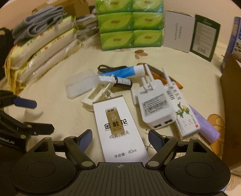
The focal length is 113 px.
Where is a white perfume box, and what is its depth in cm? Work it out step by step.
Position in the image: (118, 128)
Endpoints: (100, 138), (137, 128)
Span in the image = √((137 − 100)² + (138 − 128)²) = 38 px
Physical span ≈ 5.6 cm
Depth = focal length × physical span / span in the image = 113 × 5.6 / 38 = 16.7 cm
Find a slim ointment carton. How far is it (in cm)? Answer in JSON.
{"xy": [182, 111], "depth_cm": 18.4}
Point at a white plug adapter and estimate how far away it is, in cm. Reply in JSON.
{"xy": [155, 105], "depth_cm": 18.5}
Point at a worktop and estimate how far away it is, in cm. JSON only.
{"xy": [63, 114], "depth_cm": 23.4}
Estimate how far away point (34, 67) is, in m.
0.319
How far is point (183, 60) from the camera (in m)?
0.365
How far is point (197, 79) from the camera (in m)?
0.292
